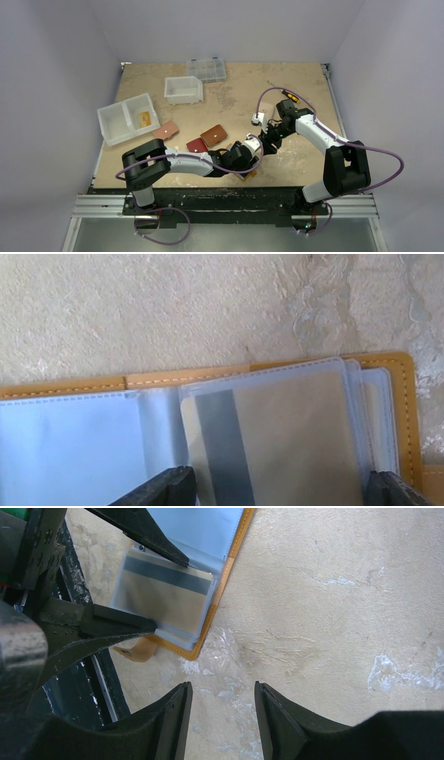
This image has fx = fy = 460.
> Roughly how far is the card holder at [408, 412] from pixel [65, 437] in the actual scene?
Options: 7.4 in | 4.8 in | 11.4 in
4.8 in
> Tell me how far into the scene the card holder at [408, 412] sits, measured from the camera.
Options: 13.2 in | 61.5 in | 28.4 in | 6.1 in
6.1 in
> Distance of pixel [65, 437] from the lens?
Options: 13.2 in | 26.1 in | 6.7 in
6.7 in
